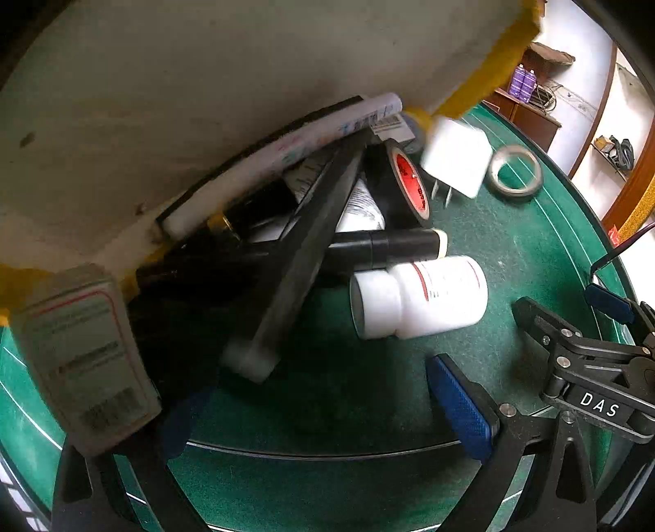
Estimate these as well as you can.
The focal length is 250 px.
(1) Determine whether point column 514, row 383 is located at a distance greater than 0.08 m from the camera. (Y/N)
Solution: Y
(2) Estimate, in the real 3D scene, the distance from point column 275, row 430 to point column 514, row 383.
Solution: Measured point to point, point column 275, row 430 and point column 514, row 383 are 0.129 m apart.
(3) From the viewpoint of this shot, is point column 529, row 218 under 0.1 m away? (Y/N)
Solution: N
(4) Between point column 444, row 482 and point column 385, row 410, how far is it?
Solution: The estimated distance from point column 444, row 482 to point column 385, row 410 is 0.050 m.
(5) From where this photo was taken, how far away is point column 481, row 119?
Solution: Along the camera's viewing axis, point column 481, row 119 is 0.321 m out.
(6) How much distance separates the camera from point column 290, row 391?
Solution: The estimated depth of point column 290, row 391 from the camera is 0.106 m.
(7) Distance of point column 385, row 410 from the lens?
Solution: In this image, the depth of point column 385, row 410 is roughly 0.101 m.
